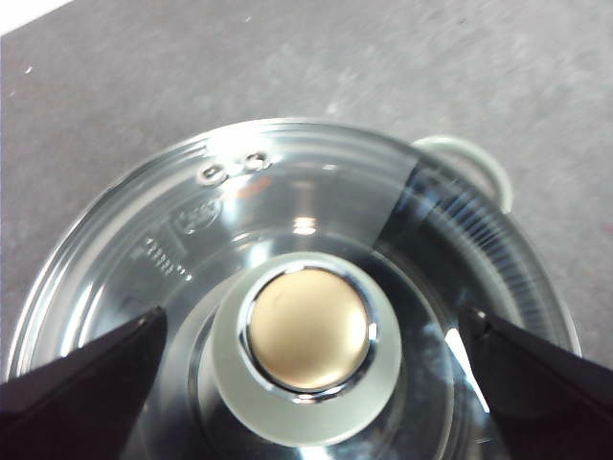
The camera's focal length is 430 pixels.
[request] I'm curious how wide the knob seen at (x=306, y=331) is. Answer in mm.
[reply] About 38 mm.
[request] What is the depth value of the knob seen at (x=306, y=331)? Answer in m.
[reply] 0.139 m.
